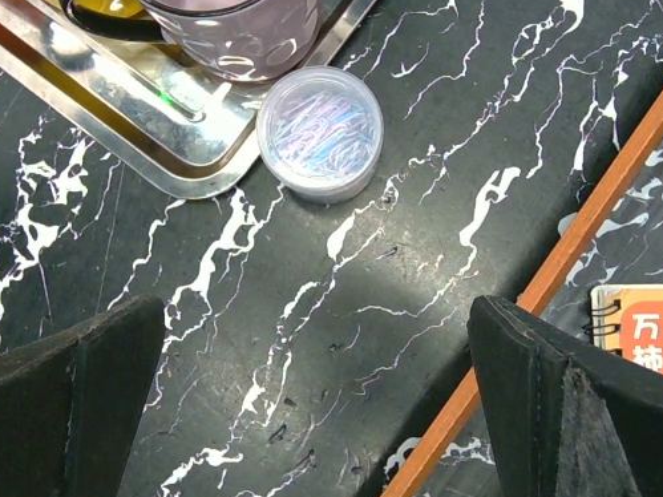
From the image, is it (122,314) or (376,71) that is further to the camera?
(376,71)

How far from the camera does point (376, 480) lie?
285 millimetres

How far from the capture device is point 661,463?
64 millimetres

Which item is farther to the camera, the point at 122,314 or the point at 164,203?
the point at 164,203

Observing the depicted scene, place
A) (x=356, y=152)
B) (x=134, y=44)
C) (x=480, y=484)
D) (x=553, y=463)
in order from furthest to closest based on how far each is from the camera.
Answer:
1. (x=134, y=44)
2. (x=480, y=484)
3. (x=356, y=152)
4. (x=553, y=463)

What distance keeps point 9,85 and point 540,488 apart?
0.34 metres

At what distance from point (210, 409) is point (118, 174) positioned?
5.66 inches

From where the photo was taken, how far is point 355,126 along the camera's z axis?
24.1 centimetres

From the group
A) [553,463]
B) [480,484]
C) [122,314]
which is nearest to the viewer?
[553,463]

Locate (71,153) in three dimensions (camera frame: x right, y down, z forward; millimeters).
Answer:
(-152, -55, 306)

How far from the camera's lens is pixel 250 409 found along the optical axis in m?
0.29

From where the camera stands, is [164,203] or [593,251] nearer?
[593,251]

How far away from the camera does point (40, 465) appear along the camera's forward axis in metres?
0.09

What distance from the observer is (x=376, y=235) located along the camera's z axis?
291 millimetres

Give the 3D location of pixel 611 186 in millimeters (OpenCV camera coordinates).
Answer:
(139, -31, 254)

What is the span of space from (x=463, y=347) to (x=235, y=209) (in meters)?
0.15

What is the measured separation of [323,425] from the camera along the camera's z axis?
0.29m

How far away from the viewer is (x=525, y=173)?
0.939 feet

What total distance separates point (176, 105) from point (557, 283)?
23.1 centimetres

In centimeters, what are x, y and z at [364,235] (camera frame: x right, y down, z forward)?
(1.9, -0.7, 29.1)

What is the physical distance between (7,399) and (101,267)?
0.783ft

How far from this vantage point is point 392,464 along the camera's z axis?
284mm

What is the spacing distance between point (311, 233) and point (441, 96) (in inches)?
4.18
